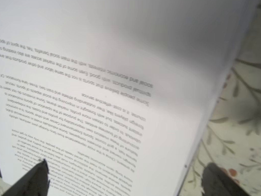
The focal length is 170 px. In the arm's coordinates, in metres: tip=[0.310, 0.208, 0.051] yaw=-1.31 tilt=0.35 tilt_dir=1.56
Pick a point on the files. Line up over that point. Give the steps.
Files: at (102, 19)
Going straight down, the gripper lands at: (143, 125)
Gap right in the picture ~ -0.028 m
Gap up in the picture ~ 0.073 m
Picture right, in the arm's axes = (cos(yaw), sin(yaw)) = (cos(-1.31), sin(-1.31)) = (0.258, -0.966)
Picture up, in the arm's axes = (-sin(yaw), cos(yaw)) = (0.966, 0.258)
Move = gap right * picture right + gap up * picture up = -0.028 * (0.258, -0.966) + 0.073 * (0.966, 0.258) = (0.063, 0.046) m
Target = tip + move = (0.310, 0.208) + (0.063, 0.046) = (0.373, 0.254) m
Length of the move = sqrt(0.063**2 + 0.046**2) = 0.078 m
Already lined up (within 0.02 m)? 0.078 >= 0.02, so no
